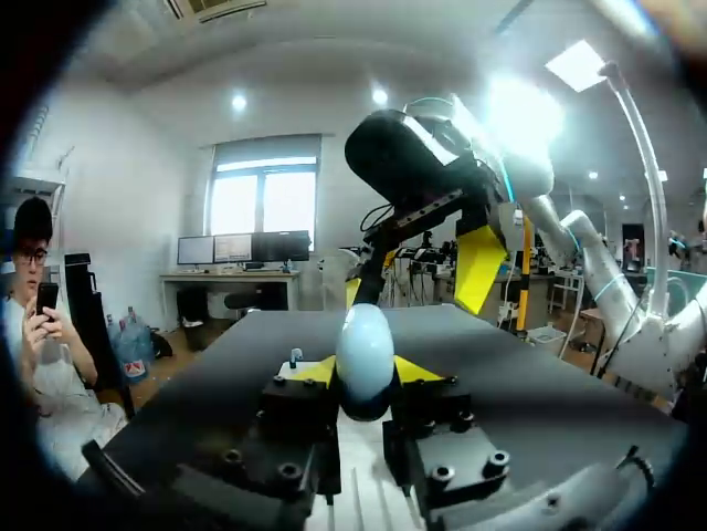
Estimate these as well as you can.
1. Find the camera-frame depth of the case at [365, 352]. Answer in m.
0.094 m
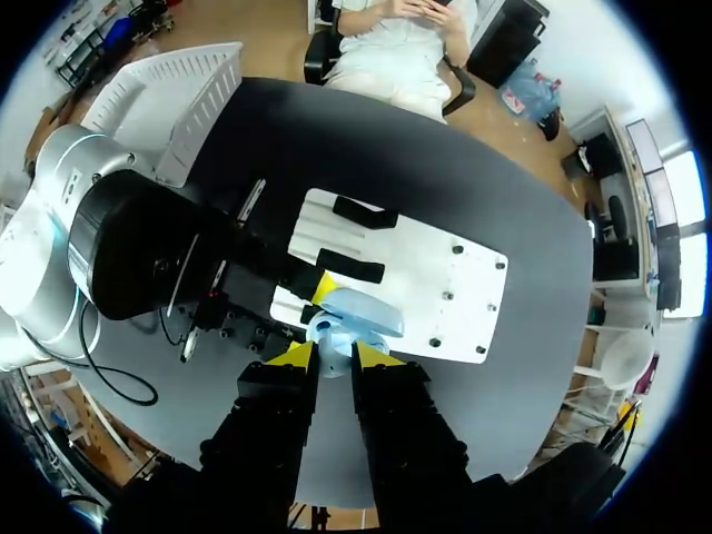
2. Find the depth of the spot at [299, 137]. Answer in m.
0.281 m
